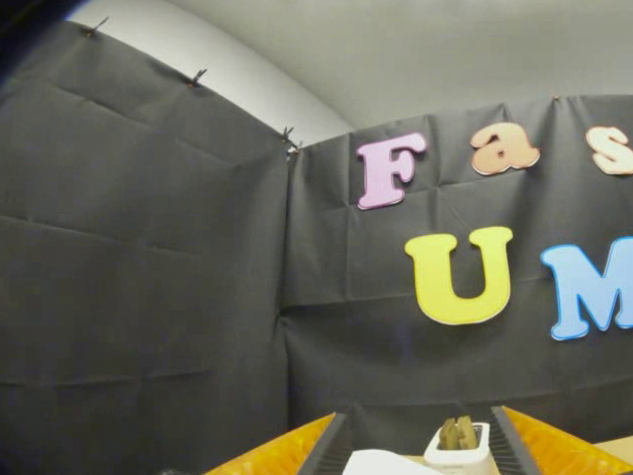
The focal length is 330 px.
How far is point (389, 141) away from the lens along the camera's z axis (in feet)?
4.31

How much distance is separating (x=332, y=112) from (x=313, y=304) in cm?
279.3

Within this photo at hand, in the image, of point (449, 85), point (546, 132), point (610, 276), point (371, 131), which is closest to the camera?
point (610, 276)

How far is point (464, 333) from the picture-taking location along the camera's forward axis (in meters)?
0.83

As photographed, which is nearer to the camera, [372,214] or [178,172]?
[178,172]

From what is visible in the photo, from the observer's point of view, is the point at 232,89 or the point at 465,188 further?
the point at 232,89

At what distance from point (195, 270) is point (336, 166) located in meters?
0.80

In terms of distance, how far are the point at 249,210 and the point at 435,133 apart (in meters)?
0.84

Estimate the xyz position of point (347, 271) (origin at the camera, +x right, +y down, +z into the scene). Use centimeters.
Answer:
(11.3, 14.1, 116.3)

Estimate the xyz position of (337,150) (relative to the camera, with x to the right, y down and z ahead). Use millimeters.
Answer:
(81, -471, 1484)

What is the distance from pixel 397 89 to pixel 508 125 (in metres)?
2.04

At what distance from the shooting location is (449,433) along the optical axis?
0.52 m

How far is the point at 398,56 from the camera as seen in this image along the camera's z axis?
2.30 m

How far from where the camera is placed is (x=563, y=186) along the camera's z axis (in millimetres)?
803

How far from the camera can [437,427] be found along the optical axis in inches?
30.00

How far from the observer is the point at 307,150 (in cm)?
162.2

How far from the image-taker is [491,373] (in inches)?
29.17

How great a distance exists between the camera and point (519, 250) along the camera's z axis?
2.709ft

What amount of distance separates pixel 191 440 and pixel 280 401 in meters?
0.43

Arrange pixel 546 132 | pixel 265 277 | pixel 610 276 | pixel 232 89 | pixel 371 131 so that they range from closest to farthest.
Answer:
pixel 610 276 → pixel 546 132 → pixel 265 277 → pixel 371 131 → pixel 232 89

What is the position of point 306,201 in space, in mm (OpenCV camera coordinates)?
(-50, -186, 1459)

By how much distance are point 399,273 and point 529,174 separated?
1.965ft

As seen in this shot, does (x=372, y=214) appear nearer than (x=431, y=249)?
No
